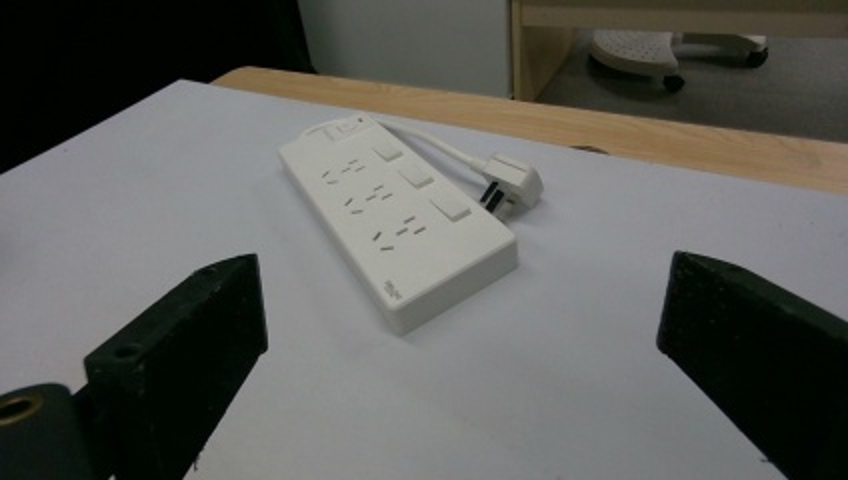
### Does the white power strip surpass 0.2 meters in width?
no

### Range to the white power strip in m?
0.254 meters

